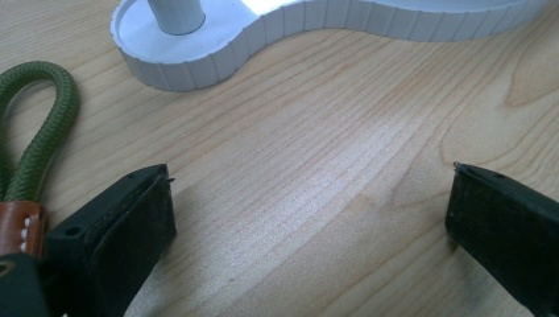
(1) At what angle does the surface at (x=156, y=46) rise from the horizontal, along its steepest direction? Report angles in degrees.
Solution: Roughly 2°.
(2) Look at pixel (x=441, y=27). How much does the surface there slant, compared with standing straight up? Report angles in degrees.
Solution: Roughly 11°.
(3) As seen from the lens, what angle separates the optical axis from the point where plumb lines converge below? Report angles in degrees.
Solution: Roughly 27°.
